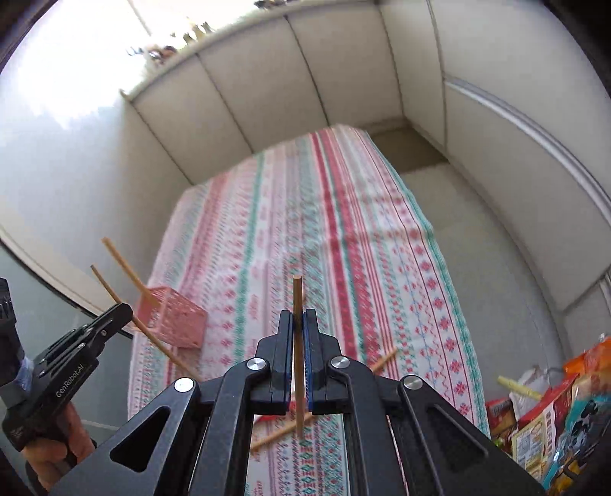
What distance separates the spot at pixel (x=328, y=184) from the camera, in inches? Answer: That's 18.2 inches.
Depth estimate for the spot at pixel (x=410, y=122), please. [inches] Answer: Close to 37.4 inches.
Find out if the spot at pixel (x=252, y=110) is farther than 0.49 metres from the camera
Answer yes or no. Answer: Yes.
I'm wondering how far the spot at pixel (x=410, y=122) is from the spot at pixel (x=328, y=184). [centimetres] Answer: Around 88.6 centimetres, point to point.
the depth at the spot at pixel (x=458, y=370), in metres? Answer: Maybe 0.205 metres.
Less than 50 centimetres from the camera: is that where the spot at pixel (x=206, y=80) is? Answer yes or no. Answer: No.
